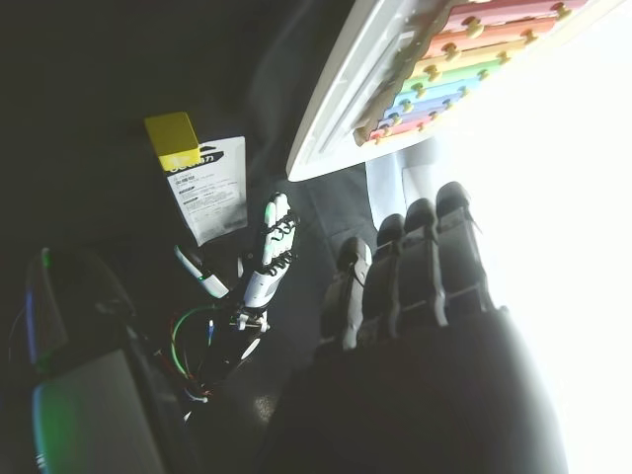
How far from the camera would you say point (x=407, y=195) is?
The depth of point (x=407, y=195) is 0.757 meters.
